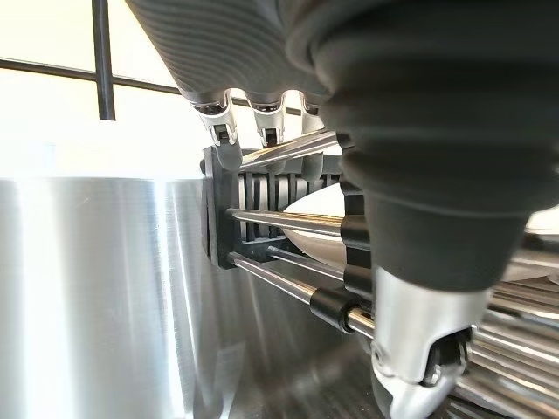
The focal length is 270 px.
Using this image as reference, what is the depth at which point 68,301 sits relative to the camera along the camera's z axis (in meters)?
0.120

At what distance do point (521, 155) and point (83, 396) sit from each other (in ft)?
0.561

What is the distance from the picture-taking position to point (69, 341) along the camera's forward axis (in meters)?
0.125

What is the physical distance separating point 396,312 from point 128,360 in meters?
0.126

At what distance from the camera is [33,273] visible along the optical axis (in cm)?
11.2

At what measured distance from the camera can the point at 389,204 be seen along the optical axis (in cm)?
5.1

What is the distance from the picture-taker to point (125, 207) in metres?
0.125

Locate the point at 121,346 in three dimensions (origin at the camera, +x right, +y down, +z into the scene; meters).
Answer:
(-0.077, 0.056, 0.128)

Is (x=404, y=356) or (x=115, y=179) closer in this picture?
(x=404, y=356)

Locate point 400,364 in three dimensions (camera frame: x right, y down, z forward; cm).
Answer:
(2.6, 3.2, 6.4)

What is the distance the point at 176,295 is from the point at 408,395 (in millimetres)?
111

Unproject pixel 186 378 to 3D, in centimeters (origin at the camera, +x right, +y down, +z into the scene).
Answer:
(-5.1, 7.7, 13.8)

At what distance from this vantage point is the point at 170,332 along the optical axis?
0.442ft

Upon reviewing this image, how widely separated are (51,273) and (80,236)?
1.8 centimetres

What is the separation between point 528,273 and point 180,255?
138mm

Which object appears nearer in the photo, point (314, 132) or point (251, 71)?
point (251, 71)

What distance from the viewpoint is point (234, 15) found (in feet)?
0.193

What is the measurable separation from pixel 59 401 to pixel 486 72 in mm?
177

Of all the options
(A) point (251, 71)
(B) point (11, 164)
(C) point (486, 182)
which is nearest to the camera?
(C) point (486, 182)

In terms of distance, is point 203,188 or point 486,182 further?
point 203,188

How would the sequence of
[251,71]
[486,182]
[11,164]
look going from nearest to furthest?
[486,182], [251,71], [11,164]

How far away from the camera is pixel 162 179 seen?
131mm

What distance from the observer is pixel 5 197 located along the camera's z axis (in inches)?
4.25
